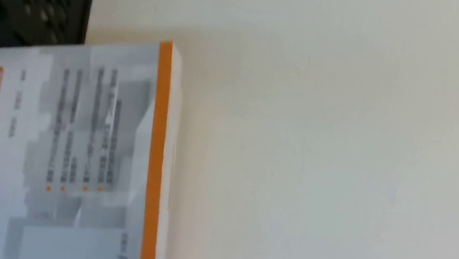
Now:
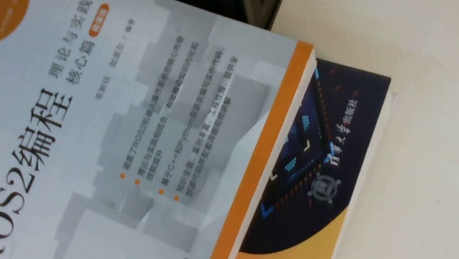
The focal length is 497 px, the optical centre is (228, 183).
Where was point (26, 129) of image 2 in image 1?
out of view
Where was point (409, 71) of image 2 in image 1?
[198, 56]
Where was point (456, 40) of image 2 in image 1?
[227, 23]
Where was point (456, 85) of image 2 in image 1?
[236, 54]
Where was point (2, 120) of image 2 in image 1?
out of view
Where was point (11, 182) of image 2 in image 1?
out of view
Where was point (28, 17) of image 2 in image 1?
out of view
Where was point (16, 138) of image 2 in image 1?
out of view
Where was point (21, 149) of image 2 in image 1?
out of view
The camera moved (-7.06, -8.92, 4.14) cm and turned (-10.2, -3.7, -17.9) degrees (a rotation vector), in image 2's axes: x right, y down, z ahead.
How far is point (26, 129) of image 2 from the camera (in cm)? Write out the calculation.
Match in image 1: out of view, so can't triangulate
Depth ≈ 26.0 cm
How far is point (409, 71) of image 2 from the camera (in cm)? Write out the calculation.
Match in image 1: (198, 56)
Lens distortion: small
Corrected for the turn = (198, 56) rotated by (10.2, 3.7, 17.9) degrees = (286, -41)
Shift in x = 286 - 409 = -123 px
Pixels from centre = 286 - 228 = 58 px
Depth = (focal length * move right - pixels from centre * move ahead) / shift = (497 * (-7.06) - 58 * 4.14) / (-123) = (-3508.82 - 240.12) / (-123) = -3748.94 / (-123) = 30.5 cm
